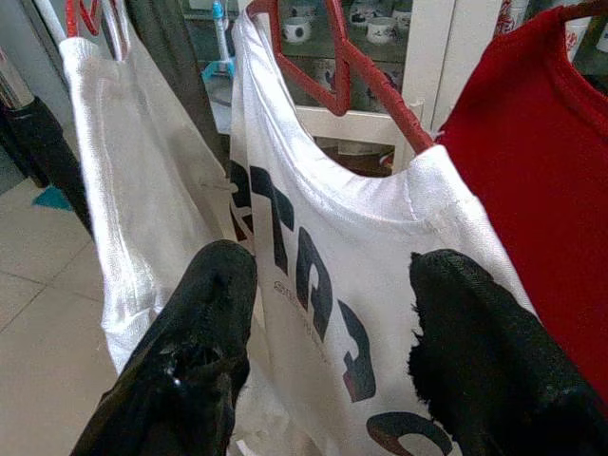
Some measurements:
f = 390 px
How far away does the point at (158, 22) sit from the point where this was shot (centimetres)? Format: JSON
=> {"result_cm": 100.6}
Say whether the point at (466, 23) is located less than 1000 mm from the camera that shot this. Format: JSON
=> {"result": true}
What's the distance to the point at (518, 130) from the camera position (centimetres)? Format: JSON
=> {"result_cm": 26.7}
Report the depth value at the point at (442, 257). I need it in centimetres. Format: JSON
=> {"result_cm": 9.1}
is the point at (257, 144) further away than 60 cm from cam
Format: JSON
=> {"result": false}
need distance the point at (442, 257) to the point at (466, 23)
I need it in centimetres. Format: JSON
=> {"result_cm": 66.2}
